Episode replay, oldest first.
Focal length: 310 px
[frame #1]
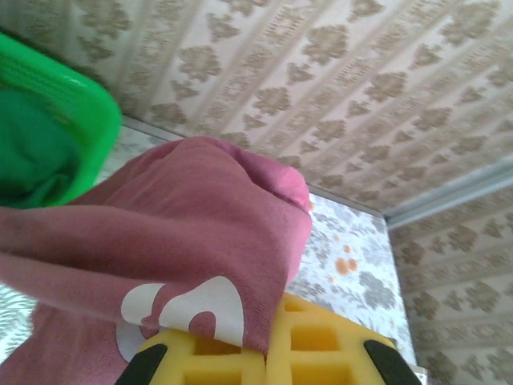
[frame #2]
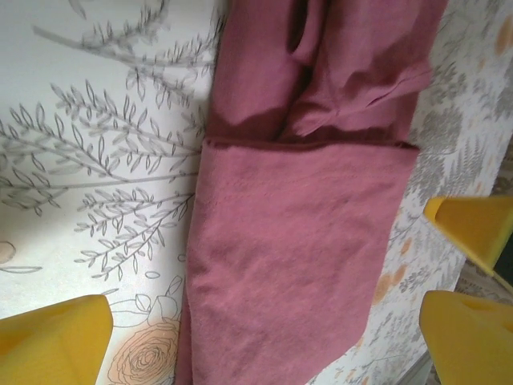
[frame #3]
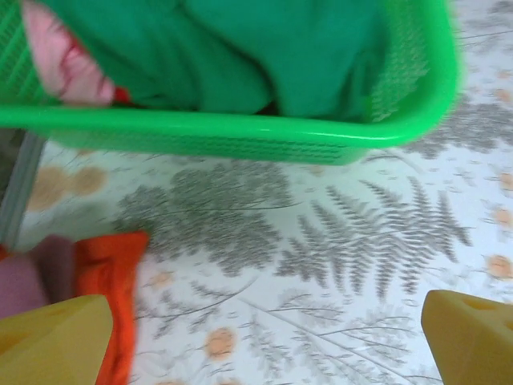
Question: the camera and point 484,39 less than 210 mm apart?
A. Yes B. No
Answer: B. No

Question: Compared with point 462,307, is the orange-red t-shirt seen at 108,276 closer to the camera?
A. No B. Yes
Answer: A. No

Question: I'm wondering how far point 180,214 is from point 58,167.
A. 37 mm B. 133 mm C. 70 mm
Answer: B. 133 mm

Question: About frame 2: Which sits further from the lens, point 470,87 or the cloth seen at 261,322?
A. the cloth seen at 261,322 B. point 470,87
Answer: B. point 470,87

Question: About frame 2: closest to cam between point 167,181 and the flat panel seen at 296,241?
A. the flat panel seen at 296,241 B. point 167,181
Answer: B. point 167,181

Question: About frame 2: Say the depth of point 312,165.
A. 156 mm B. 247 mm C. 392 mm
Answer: A. 156 mm

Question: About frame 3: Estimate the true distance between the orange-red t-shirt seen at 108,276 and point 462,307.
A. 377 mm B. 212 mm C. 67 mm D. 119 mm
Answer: B. 212 mm

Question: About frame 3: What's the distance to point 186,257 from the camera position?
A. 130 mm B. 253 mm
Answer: B. 253 mm

